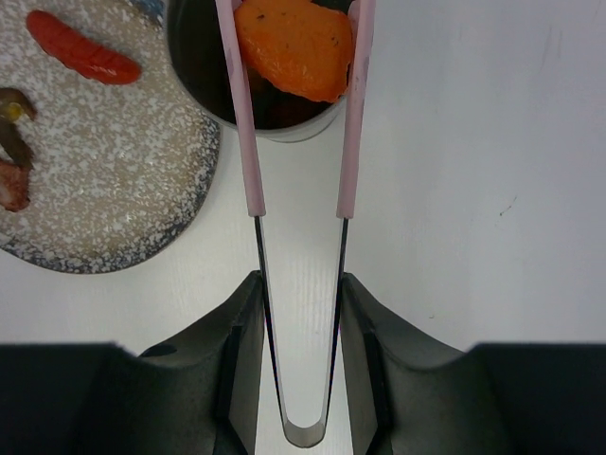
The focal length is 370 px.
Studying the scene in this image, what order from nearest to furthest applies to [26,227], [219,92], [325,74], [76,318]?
1. [325,74]
2. [219,92]
3. [26,227]
4. [76,318]

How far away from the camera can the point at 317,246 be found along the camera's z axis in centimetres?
36.4

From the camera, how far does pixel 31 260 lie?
1.142ft

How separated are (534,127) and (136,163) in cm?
36.8

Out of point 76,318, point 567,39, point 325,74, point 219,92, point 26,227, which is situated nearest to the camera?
point 325,74

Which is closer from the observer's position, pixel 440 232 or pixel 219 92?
pixel 219 92

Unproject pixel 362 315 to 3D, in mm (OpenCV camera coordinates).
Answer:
(14, 21, 95)

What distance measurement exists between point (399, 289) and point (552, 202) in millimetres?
167

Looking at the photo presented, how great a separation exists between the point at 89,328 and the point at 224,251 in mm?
169

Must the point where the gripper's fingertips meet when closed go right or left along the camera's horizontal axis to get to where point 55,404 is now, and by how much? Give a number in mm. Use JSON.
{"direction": "left", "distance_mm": 20}

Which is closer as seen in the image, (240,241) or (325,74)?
(325,74)

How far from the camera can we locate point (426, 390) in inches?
1.26

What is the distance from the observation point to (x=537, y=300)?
37.2 cm

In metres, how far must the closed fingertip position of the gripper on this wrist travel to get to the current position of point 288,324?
0.244

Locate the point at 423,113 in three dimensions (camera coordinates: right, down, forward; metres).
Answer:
(0.106, -0.107, 0.335)

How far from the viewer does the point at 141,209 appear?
0.352m

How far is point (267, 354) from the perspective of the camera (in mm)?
75

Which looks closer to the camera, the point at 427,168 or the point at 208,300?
the point at 427,168

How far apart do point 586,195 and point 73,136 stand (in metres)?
0.484

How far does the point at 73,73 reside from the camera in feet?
1.071

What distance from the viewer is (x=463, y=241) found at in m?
0.360

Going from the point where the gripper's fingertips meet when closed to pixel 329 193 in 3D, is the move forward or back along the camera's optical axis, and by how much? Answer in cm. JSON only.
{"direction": "forward", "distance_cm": 20.4}

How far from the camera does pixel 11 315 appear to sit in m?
0.383

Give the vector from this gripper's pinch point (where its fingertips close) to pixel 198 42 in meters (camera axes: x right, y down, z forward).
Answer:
(-0.057, -0.123, 0.052)

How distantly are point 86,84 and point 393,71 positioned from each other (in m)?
0.274

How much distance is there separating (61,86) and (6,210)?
0.432ft

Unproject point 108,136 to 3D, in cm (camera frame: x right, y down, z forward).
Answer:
(-18.2, -8.8, 33.8)
